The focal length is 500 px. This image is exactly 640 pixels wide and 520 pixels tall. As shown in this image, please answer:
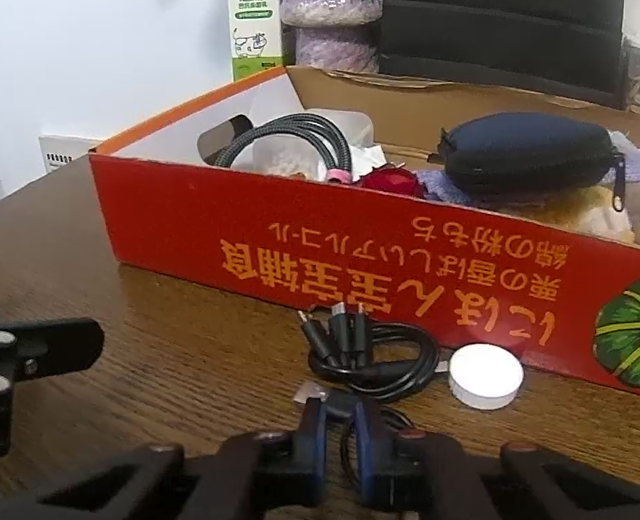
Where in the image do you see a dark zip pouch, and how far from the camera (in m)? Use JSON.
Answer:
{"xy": [529, 160], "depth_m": 0.174}

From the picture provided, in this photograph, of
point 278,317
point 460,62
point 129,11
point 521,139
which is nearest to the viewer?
point 521,139

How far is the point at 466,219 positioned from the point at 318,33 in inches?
18.08

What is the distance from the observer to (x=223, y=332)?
9.18 inches

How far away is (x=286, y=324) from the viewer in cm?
23.6

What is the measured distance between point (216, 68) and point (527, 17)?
0.533 metres

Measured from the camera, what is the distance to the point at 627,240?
0.193m

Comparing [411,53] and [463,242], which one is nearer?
[463,242]

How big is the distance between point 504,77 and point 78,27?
0.895m

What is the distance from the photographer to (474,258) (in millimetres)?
185

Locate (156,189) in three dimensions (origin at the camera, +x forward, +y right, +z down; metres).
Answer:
(0.240, -0.081, -0.035)

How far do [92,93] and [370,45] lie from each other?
0.710 meters

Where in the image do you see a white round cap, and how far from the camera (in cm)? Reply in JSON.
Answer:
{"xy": [487, 375], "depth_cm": 18.9}

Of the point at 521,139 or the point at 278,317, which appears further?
the point at 278,317

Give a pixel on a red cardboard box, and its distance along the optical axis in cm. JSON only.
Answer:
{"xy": [406, 269], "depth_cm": 20.1}

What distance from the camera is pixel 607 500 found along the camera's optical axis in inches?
2.55

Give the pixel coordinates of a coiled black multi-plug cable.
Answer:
(373, 351)

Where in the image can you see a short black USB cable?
[334,404]

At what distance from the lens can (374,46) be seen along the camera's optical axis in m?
0.575

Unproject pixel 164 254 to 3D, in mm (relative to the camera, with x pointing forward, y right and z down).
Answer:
(265, -85, -3)

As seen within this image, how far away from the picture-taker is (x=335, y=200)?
0.198 metres

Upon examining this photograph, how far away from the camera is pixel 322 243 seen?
0.697 ft

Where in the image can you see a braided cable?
(318, 126)
